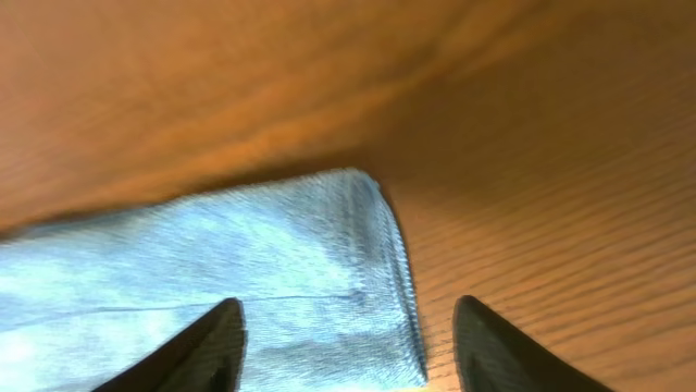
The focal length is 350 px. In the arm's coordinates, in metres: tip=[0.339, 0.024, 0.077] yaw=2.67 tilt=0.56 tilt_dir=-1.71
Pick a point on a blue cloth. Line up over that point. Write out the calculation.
Blue cloth: pixel (288, 245)
Going straight down, the gripper lands at: (381, 279)
Error right in the picture ≈ -0.046 m
Error up in the picture ≈ 0.018 m
Picture right, in the arm's axes = (cos(yaw), sin(yaw)) = (cos(2.67), sin(2.67)) = (-0.891, 0.454)
Picture up, in the arm's axes = (-sin(yaw), cos(yaw)) = (-0.454, -0.891)
Move = error right × picture right + error up × picture up = -0.046 × (-0.891, 0.454) + 0.018 × (-0.454, -0.891) = (0.033, -0.037) m
Goal = tip + move = (0.339, 0.024) + (0.033, -0.037) = (0.372, -0.013) m
Distance to move = √(0.033² + (-0.037)²) = 0.050 m
Lined up already (within 0.02 m)? 0.050 ≥ 0.02, so no
